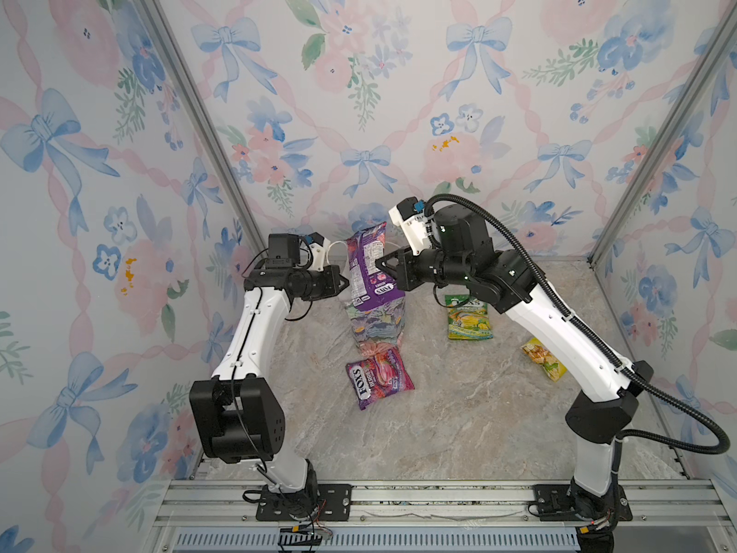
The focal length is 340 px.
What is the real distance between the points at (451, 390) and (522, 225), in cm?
61.2
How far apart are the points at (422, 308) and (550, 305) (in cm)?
64.4
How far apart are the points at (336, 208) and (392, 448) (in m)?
0.736
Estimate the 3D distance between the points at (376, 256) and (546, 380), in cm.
60.7
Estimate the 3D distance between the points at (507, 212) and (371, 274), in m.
0.650
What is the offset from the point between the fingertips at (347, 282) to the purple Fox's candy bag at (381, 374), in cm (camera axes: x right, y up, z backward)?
7.8, -24.2, -6.3
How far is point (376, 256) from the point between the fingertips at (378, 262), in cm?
1.2
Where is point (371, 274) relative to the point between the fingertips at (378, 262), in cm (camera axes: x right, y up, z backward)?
-1.6, -2.2, -1.8
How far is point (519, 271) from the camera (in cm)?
48.0
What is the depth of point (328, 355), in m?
0.990
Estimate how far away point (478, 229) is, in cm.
48.2
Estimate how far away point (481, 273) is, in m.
0.506
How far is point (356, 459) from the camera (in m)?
0.815
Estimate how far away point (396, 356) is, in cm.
95.7
